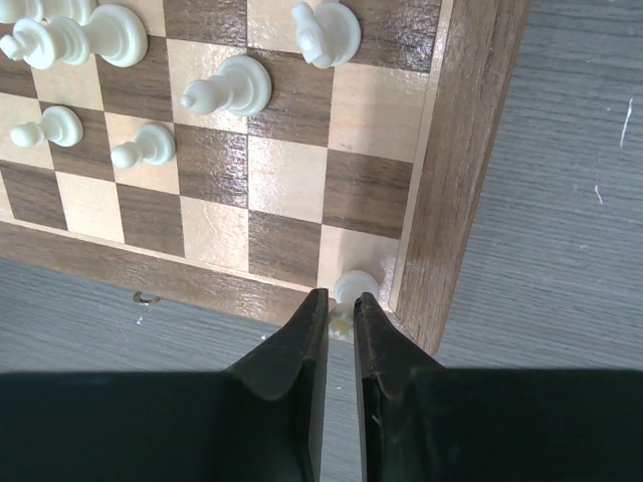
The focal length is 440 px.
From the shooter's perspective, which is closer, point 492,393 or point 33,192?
point 492,393

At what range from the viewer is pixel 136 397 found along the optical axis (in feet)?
0.110

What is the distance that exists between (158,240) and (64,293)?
0.377ft

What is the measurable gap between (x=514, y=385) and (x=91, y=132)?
7.56 inches

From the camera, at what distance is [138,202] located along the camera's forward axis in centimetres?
19.1

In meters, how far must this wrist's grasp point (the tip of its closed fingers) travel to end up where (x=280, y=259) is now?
0.042

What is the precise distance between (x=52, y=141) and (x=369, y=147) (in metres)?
0.127

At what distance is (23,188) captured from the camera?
0.207 meters

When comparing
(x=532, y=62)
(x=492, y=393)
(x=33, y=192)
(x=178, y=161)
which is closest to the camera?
(x=492, y=393)

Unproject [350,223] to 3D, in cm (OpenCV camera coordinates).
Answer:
(1.1, -0.7, 16.5)

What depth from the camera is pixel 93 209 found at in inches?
7.86

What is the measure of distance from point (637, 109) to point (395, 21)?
0.089m

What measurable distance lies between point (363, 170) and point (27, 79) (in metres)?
0.140

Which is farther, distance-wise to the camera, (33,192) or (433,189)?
(33,192)

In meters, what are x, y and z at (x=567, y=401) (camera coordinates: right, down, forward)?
(0.018, 0.012, 0.031)

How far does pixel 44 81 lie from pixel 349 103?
12.4 centimetres

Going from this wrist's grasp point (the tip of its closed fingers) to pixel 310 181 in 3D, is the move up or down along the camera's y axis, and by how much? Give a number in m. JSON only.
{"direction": "up", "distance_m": 0.042}

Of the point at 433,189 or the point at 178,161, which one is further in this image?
the point at 178,161

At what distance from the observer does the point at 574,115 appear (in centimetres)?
14.8

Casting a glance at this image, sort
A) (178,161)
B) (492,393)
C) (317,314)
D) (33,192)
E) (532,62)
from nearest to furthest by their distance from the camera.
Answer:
(492,393), (317,314), (532,62), (178,161), (33,192)

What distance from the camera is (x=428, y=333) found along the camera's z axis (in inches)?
6.92

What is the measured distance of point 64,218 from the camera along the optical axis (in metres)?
0.207

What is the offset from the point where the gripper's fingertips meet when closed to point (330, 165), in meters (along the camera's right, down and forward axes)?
(-0.003, -0.047, 0.008)

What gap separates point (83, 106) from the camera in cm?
17.7

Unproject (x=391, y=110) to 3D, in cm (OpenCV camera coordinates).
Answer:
(2.3, -4.3, 14.2)

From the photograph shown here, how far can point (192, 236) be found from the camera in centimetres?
19.0

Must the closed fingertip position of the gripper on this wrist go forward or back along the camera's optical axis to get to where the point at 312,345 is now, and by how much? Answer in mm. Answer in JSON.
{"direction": "back", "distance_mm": 54}
